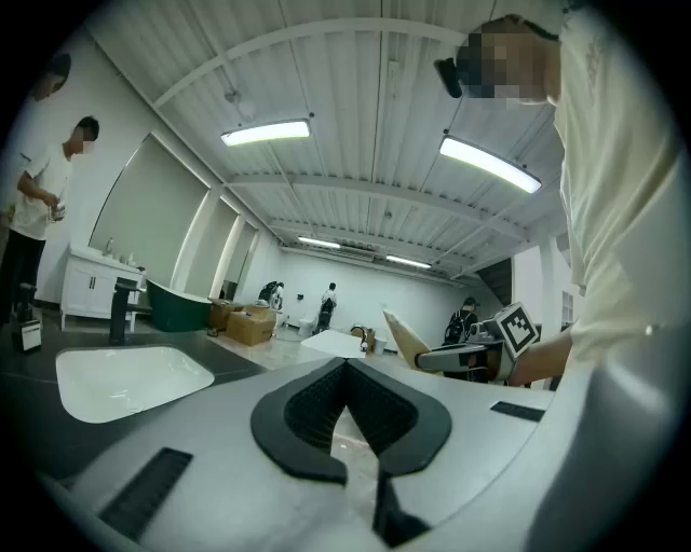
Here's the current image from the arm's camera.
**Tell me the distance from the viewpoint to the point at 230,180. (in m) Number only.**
2.572

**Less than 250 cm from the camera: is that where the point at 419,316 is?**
no

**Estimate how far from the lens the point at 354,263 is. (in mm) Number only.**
5236

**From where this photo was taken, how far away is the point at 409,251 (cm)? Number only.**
393.5

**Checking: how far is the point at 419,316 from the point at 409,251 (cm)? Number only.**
235.5

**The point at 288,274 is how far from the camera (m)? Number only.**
5.412

